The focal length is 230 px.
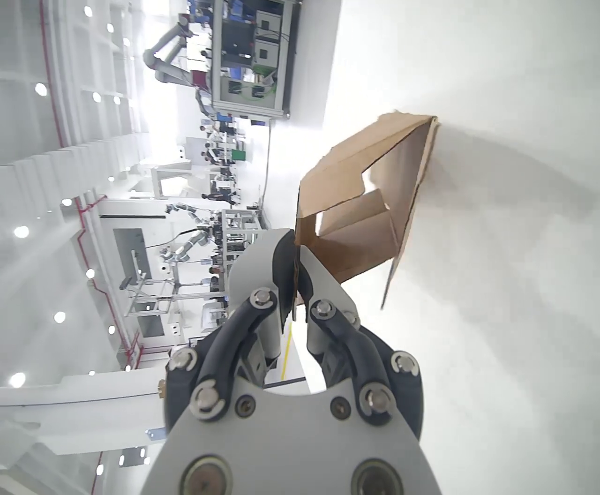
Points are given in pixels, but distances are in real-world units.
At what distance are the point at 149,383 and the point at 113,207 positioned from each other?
4908mm

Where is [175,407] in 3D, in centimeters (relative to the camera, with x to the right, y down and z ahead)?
(-3.4, 4.5, 6.2)

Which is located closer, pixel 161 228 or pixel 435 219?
pixel 435 219

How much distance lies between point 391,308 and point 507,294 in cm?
12.5

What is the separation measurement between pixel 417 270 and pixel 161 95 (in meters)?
7.764

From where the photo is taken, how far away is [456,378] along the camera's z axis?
182 millimetres

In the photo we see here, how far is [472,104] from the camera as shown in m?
0.165

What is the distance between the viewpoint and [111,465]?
5.033m

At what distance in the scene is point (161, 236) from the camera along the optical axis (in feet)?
21.299

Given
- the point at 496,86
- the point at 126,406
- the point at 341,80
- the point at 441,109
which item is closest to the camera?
the point at 496,86

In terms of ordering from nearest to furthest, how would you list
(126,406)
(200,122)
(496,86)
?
(496,86)
(126,406)
(200,122)

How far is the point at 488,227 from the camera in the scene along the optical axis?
0.160m

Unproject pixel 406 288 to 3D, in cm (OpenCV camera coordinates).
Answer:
(12.2, 4.0, 23.8)

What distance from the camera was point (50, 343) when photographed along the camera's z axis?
407.0cm

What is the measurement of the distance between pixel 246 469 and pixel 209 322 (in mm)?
4080

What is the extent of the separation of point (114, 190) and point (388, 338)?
27.562 feet

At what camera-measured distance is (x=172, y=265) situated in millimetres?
3722

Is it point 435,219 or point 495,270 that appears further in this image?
point 435,219

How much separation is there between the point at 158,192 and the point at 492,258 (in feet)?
26.937

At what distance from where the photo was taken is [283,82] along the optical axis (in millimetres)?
2373

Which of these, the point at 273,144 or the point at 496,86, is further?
the point at 273,144

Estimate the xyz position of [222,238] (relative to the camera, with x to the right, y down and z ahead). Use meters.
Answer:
(-1.091, -0.184, 3.488)

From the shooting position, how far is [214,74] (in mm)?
2279
